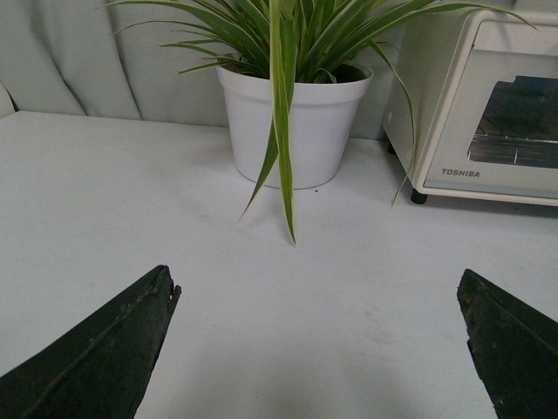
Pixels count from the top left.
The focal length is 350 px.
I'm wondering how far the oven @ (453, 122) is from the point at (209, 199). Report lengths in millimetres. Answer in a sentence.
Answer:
It comes to 261 millimetres.
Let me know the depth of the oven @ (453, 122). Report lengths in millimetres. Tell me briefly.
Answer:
328 millimetres.
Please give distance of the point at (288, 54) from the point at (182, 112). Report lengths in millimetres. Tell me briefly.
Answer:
Approximately 319 millimetres.
